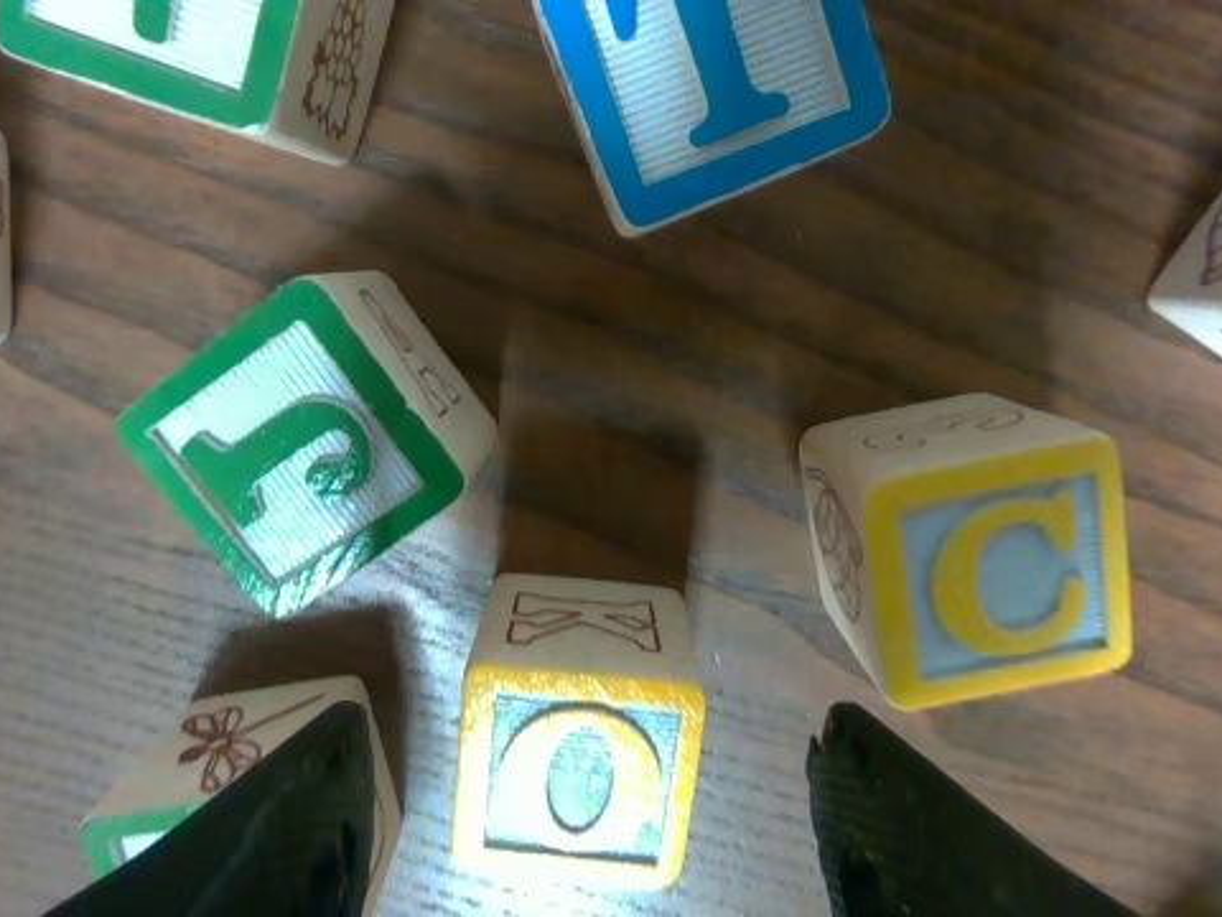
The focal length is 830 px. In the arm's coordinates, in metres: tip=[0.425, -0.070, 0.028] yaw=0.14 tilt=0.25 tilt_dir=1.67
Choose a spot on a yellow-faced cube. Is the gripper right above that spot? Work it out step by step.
Yellow-faced cube: pixel (584, 696)
Spot straight below the gripper: (578, 737)
Gap right in the image ≈ 0.000 m
Gap up in the image ≈ 0.005 m
Image right, in the arm's axes = (cos(yaw), sin(yaw)) = (cos(0.14), sin(0.14)) = (0.990, 0.140)
Image up, in the arm's axes = (-sin(yaw), cos(yaw)) = (-0.140, 0.990)
Move = gap right × image right + gap up × image up = 0.000 × (0.990, 0.140) + 0.005 × (-0.140, 0.990) = (-0.001, 0.005) m
New position = tip + move = (0.425, -0.070) + (-0.001, 0.005) = (0.424, -0.065) m
Length of the move = √((-0.001)² + 0.005²) = 0.005 m
Lined up (within 0.02 m)? 0.005 < 0.02, so yes
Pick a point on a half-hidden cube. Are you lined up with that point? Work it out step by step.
Half-hidden cube: pixel (255, 64)
Spot straight below the gripper: (578, 737)
Gap right in the image ≈ -0.034 m
Gap up in the image ≈ 0.074 m
Image right, in the arm's axes = (cos(yaw), sin(yaw)) = (cos(0.14), sin(0.14)) = (0.990, 0.140)
Image up, in the arm's axes = (-sin(yaw), cos(yaw)) = (-0.140, 0.990)
Move = gap right × image right + gap up × image up = -0.034 × (0.990, 0.140) + 0.074 × (-0.140, 0.990) = (-0.044, 0.068) m
New position = tip + move = (0.425, -0.070) + (-0.044, 0.068) = (0.381, -0.002) m
Length of the move = √((-0.044)² + 0.068²) = 0.081 m
Lined up (within 0.02 m)? 0.081 ≥ 0.02, so no
